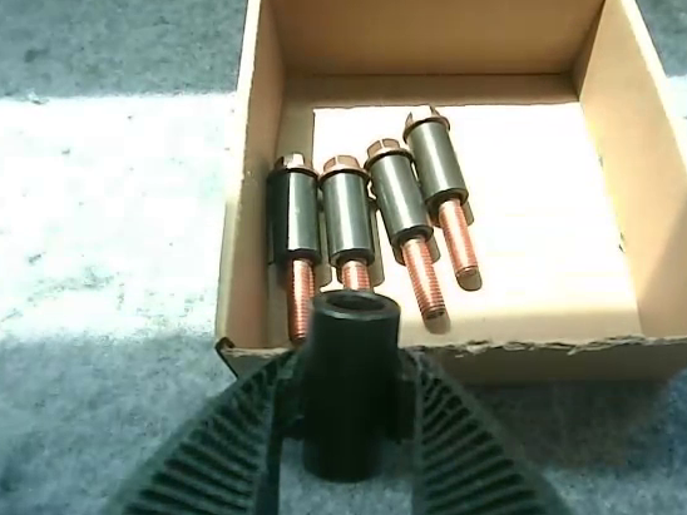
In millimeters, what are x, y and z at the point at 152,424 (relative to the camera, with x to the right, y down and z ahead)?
(-63, 55, 192)

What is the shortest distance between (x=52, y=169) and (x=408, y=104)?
15.6 centimetres

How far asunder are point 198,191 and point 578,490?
18.0cm

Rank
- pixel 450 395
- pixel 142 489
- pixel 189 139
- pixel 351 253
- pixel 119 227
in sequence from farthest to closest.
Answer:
pixel 189 139, pixel 119 227, pixel 351 253, pixel 450 395, pixel 142 489

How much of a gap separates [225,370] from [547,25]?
19.7 centimetres

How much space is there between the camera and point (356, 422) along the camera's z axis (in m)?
0.120

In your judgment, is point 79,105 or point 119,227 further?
point 79,105

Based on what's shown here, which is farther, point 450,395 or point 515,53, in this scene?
point 515,53

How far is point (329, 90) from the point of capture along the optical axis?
0.265m

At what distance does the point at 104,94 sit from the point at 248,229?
5.12 inches

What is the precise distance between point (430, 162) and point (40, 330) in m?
0.157

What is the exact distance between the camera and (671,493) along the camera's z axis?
17.6 cm

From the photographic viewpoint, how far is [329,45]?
25.3cm

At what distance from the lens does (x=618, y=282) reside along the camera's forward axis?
0.213 m

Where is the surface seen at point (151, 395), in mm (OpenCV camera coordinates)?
(-65, 47, 196)

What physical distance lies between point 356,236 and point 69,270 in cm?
10.9

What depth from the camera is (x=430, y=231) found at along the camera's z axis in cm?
21.4

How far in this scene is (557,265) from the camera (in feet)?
0.713

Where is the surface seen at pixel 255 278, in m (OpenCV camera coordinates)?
(-0.029, 0.007, 0.191)

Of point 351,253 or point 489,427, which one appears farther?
point 351,253

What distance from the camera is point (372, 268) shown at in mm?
218

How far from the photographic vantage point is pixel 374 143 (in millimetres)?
230

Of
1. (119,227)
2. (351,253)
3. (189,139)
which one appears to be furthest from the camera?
(189,139)
